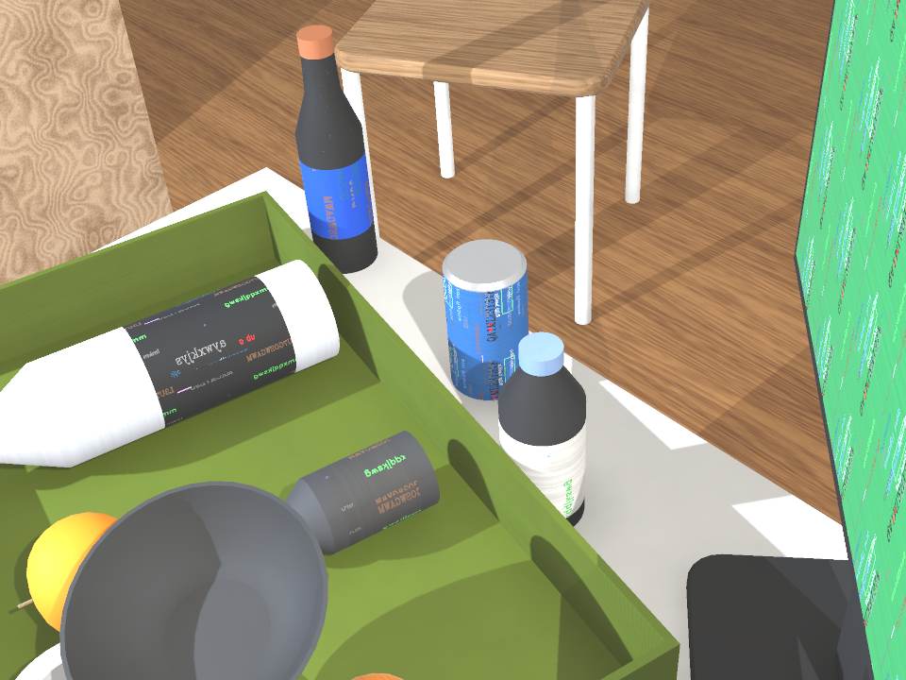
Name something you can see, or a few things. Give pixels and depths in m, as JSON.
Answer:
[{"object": "bowl", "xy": [198, 590], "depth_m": 0.749}]

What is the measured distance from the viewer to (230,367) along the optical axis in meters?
0.933

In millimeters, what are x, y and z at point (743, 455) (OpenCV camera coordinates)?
(431, 172, 1750)

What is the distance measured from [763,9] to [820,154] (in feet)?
7.390

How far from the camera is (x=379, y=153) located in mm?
2472

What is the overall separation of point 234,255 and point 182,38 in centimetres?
202.0

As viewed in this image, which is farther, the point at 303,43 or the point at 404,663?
the point at 303,43

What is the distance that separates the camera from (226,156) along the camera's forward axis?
2502mm

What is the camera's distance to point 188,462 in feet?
3.062

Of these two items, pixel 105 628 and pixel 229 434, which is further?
pixel 229 434

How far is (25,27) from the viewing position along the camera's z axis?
132.2 cm

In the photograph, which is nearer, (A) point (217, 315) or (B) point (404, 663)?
(B) point (404, 663)

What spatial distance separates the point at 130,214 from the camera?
1.532 metres

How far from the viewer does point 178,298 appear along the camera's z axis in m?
1.098

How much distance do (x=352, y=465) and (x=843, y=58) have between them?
42.3cm

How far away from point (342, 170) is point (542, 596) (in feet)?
1.417

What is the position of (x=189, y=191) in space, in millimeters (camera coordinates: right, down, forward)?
(-539, -303, 2405)

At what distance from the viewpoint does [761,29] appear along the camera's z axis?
2.797m
